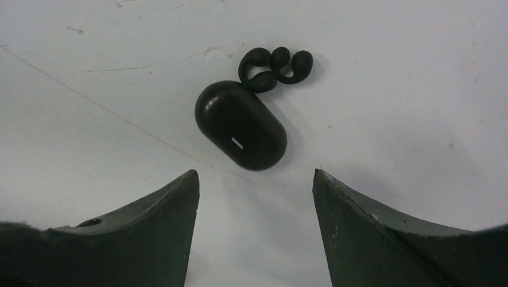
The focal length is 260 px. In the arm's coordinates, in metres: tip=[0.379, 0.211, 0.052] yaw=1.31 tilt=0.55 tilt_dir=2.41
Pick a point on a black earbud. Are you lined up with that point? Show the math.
Black earbud: at (302, 61)
Spot straight below the gripper: (248, 161)
Offset right in the image ≈ 0.037 m
Offset up in the image ≈ 0.060 m
Image right, in the arm's axes = (cos(yaw), sin(yaw)) = (cos(1.31), sin(1.31)) = (0.258, 0.966)
Image up, in the arm's axes = (-sin(yaw), cos(yaw)) = (-0.966, 0.258)
Move = offset right × image right + offset up × image up = 0.037 × (0.258, 0.966) + 0.060 × (-0.966, 0.258) = (-0.048, 0.051) m
New position = tip + move = (0.379, 0.211) + (-0.048, 0.051) = (0.331, 0.262) m
Length of the move = √((-0.048)² + 0.051²) = 0.070 m
Lined up (within 0.02 m)? 0.070 ≥ 0.02, so no
